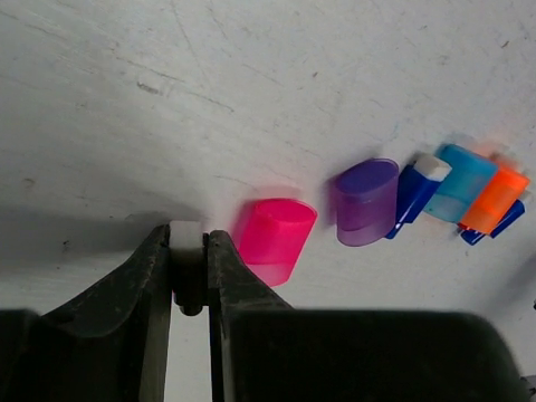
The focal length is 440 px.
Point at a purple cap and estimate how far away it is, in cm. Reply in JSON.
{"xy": [367, 200], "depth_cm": 16.4}
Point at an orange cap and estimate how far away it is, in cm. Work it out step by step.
Pixel: (493, 200)
Endpoints: (475, 229), (517, 172)
Size in the image = √((517 - 475)² + (229 - 172)²) = 71 px
True size ≈ 3.1 cm
Depth = focal length × true size / size in the image = 440 × 3.1 / 71 = 19.2 cm
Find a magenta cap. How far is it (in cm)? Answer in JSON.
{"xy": [275, 239], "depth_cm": 15.7}
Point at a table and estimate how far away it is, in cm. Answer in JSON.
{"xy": [84, 51], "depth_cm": 10.3}
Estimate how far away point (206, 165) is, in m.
0.140
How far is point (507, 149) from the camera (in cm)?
21.4
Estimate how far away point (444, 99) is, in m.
0.170
